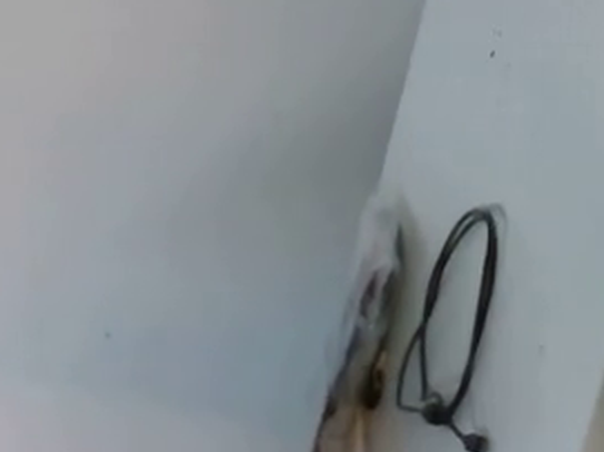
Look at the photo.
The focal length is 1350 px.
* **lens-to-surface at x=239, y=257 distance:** 42.2 inches
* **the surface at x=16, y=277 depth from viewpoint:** 41.7 inches
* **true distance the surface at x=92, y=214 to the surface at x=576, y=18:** 19.2 inches
